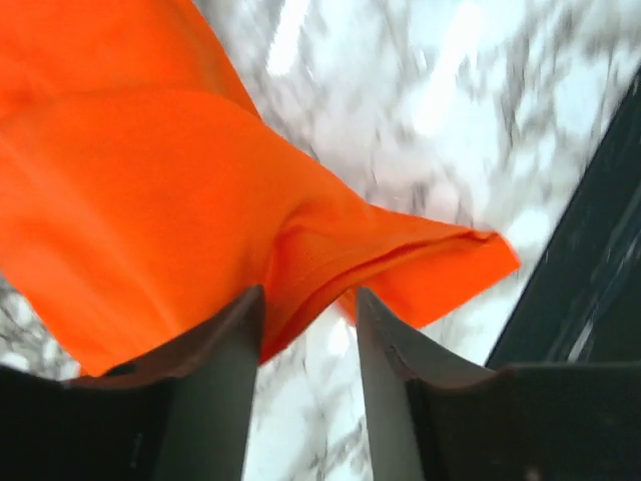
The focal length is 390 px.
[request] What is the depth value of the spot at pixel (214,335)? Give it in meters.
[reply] It's about 0.09 m away.
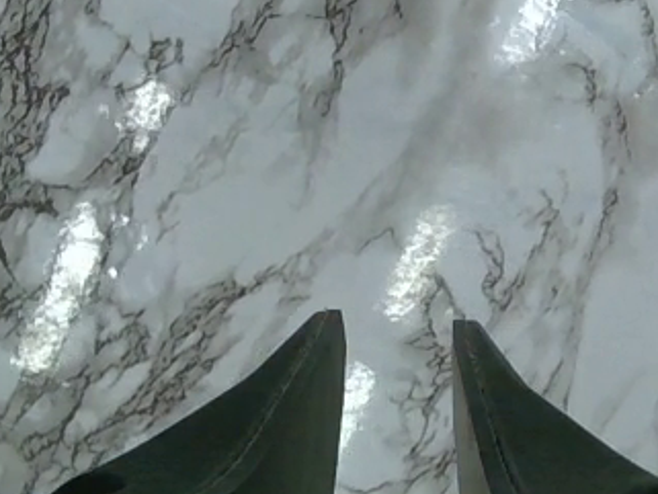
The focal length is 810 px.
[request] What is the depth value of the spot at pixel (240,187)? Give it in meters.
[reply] It's about 0.30 m away.
